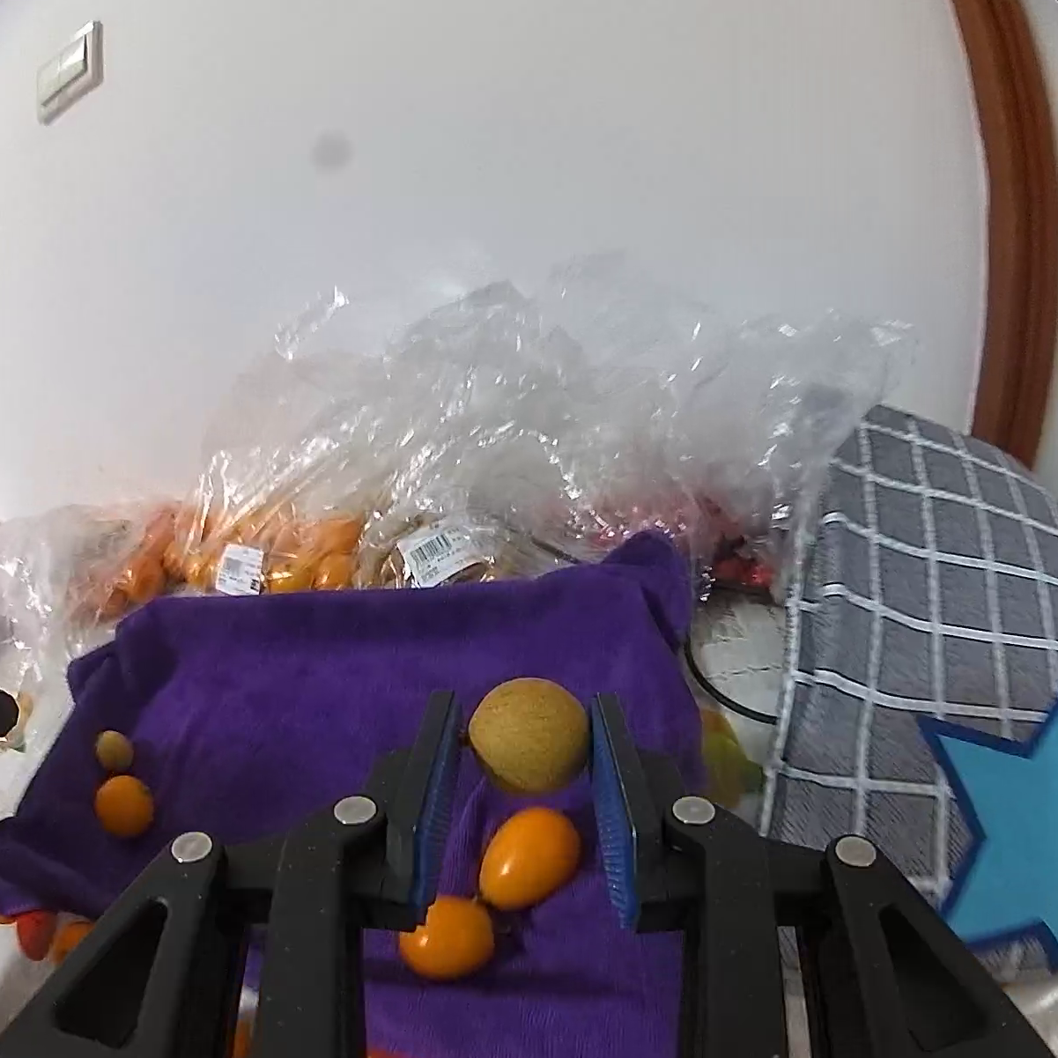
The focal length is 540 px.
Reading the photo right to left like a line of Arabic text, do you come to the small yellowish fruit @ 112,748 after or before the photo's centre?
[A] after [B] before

A

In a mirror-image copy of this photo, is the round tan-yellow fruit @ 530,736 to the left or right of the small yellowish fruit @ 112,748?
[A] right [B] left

B

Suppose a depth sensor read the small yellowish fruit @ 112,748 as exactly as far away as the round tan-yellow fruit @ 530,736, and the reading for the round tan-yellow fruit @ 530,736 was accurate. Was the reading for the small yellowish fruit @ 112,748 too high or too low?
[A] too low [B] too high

A

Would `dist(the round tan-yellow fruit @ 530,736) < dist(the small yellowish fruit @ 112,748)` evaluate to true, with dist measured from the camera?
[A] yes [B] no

A

